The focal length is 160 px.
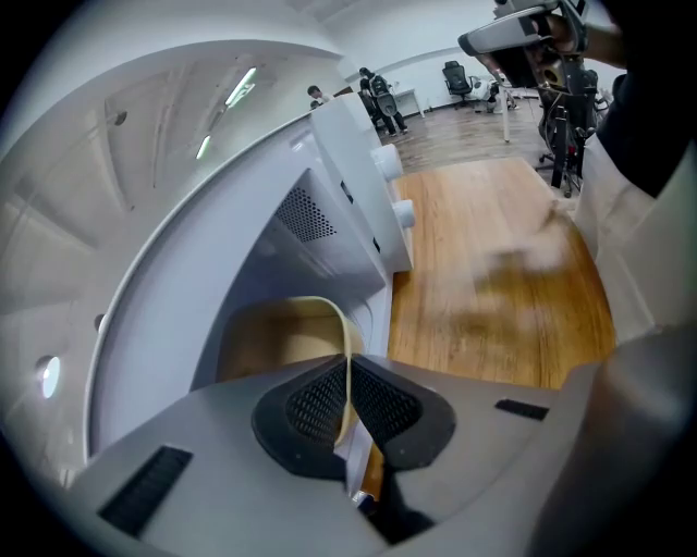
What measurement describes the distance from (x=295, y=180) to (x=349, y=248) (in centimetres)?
9.5

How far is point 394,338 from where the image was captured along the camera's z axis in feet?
0.742

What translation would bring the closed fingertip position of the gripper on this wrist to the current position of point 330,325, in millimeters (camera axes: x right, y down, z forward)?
(-23, -9, 37)

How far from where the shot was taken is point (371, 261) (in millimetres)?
191

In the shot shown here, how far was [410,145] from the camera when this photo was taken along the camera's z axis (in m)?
2.206

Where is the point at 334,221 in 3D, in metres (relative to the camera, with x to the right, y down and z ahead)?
(-0.011, -0.052, 0.147)

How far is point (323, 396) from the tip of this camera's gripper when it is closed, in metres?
0.043

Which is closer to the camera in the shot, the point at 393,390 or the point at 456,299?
the point at 393,390

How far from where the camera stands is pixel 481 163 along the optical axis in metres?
0.311

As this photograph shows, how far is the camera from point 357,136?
0.118m

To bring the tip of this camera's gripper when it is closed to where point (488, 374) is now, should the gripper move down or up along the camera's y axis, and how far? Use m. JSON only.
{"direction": "down", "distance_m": 0.063}

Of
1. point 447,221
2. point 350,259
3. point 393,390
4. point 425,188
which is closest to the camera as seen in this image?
point 393,390

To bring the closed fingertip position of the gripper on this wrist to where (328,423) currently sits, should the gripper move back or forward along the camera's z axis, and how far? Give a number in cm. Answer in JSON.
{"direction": "back", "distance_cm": 3.8}

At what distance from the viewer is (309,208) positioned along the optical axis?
0.448ft

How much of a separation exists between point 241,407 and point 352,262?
17.2 centimetres

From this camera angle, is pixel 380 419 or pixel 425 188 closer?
pixel 380 419

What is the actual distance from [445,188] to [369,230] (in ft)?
0.962

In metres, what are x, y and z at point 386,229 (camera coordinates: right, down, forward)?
(0.048, -0.060, 0.195)

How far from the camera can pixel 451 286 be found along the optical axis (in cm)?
22.4

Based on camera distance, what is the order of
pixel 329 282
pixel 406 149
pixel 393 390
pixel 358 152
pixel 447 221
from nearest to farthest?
pixel 393 390
pixel 358 152
pixel 329 282
pixel 447 221
pixel 406 149

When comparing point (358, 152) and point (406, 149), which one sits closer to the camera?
point (358, 152)

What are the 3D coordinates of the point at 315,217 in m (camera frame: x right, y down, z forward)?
(-0.029, -0.056, 0.145)

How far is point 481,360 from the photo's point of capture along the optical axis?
6.17 inches

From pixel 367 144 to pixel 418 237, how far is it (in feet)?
0.703

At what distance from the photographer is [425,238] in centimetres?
29.2

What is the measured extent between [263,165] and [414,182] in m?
0.445

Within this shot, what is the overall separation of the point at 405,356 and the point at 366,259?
142 mm
